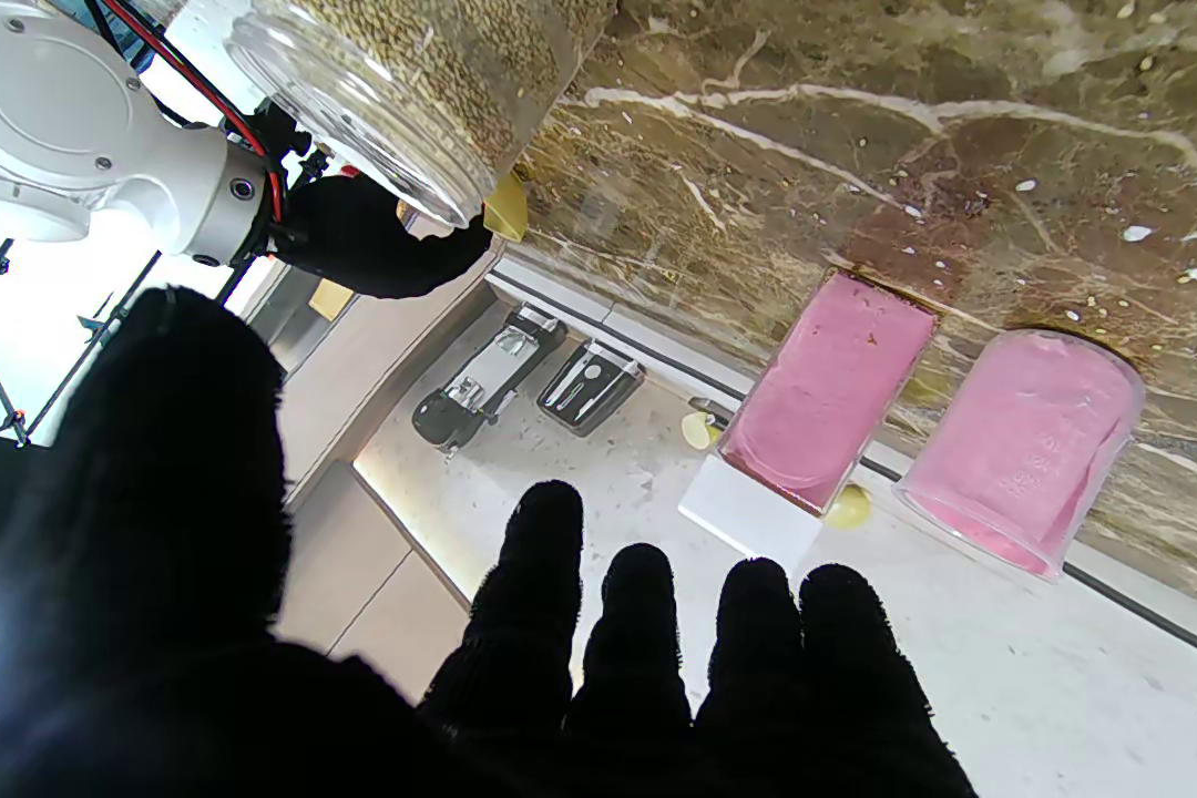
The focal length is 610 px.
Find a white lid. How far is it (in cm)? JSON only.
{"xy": [749, 510], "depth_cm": 26.3}
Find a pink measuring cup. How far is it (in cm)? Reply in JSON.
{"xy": [1022, 443], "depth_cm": 21.4}
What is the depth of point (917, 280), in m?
0.251
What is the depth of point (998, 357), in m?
0.233
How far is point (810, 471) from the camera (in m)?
0.265
